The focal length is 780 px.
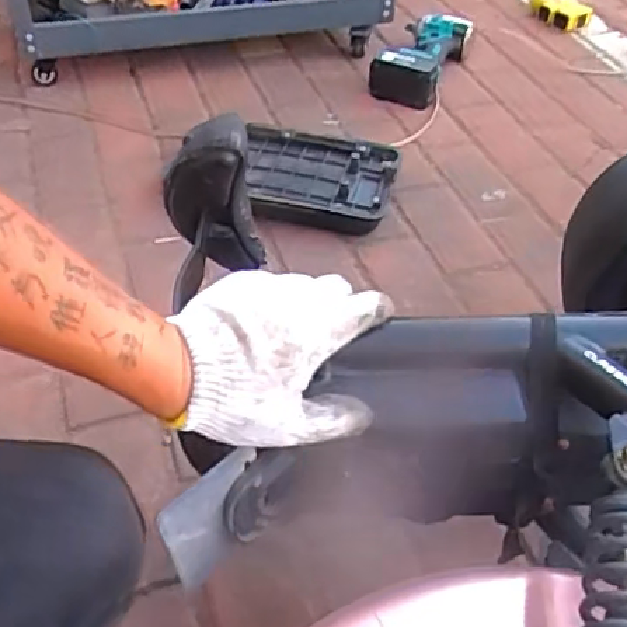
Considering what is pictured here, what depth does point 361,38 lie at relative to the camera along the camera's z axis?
150.0 cm

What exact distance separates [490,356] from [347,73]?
1.08m

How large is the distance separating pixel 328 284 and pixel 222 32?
99.1 centimetres

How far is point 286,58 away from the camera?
152.2 cm

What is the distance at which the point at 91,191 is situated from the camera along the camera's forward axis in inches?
46.18

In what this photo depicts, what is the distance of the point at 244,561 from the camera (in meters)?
0.72

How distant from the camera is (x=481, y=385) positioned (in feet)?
1.75

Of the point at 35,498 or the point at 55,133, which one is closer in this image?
the point at 35,498

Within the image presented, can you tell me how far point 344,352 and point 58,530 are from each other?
21.4cm

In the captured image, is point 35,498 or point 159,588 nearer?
point 35,498

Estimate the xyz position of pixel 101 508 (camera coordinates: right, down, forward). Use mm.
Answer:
(-114, 105, 429)

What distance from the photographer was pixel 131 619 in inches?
27.44

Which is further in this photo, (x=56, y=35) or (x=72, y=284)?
(x=56, y=35)

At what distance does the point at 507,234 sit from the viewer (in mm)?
1117

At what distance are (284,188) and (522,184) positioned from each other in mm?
366

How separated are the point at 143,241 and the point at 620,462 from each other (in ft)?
2.53

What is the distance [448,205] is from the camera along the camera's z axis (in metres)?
1.17

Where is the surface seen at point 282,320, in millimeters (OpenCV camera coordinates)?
(-19, 4, 487)

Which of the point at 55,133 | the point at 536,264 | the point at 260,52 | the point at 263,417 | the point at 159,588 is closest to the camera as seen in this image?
the point at 263,417

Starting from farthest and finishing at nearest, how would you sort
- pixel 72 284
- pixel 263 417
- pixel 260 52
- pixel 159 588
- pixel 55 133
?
1. pixel 260 52
2. pixel 55 133
3. pixel 159 588
4. pixel 263 417
5. pixel 72 284

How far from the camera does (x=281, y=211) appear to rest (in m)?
1.08

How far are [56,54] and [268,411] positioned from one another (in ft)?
3.54

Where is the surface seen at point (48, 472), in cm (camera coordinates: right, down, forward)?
(-14.5, 8.7, 43.6)
